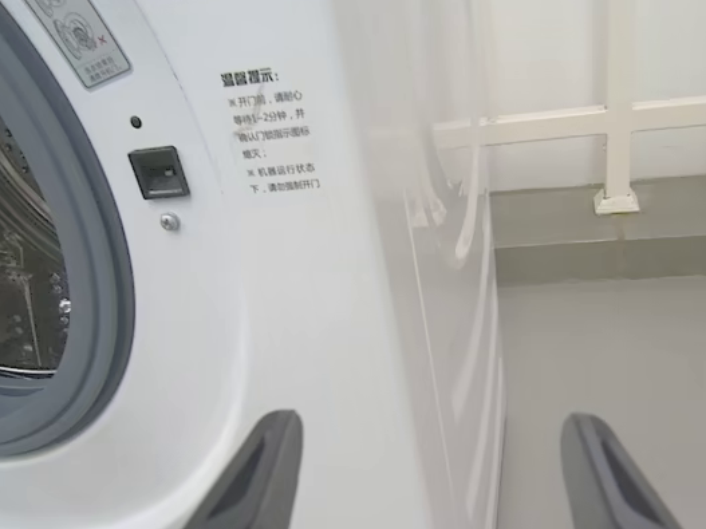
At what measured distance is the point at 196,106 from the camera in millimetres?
268

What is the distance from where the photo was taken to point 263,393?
324mm

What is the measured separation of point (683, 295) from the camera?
101.4cm

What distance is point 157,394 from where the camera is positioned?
371mm

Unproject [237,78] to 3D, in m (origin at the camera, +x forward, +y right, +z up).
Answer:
(0.260, -0.042, 0.067)

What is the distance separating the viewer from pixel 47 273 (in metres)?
0.751

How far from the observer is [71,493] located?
0.426 metres

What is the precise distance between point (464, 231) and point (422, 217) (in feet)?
0.537

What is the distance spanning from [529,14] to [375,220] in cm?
100.5

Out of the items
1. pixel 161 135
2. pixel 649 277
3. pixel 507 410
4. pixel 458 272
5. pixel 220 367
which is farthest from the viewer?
pixel 649 277

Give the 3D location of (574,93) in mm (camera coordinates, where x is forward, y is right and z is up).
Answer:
(1184, 384, 297)

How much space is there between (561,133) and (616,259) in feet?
0.813

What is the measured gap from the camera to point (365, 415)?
1.038 ft

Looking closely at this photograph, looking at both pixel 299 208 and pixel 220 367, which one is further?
pixel 220 367

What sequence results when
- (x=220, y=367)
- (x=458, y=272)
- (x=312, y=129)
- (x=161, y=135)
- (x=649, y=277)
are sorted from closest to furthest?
(x=312, y=129), (x=161, y=135), (x=220, y=367), (x=458, y=272), (x=649, y=277)

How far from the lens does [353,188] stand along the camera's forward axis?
267mm

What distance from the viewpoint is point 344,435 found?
326 mm

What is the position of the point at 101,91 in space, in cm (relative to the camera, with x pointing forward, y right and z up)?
(29.7, -10.4, 7.0)

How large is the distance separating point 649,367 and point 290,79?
0.771 meters

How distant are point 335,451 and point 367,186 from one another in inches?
5.58

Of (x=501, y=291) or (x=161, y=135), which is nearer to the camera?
(x=161, y=135)

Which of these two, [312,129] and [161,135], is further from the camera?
[161,135]

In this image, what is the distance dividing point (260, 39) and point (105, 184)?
0.371 feet
